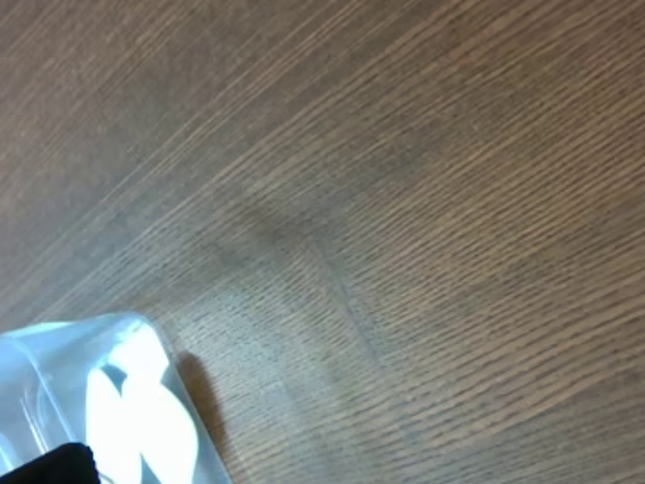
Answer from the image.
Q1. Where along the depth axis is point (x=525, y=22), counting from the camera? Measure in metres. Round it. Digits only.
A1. 0.19

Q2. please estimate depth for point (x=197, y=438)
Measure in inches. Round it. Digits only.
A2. 10

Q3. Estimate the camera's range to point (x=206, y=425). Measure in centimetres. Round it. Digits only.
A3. 27

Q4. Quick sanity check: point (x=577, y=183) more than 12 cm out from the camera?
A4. Yes.

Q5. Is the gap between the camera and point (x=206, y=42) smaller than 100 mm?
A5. No.

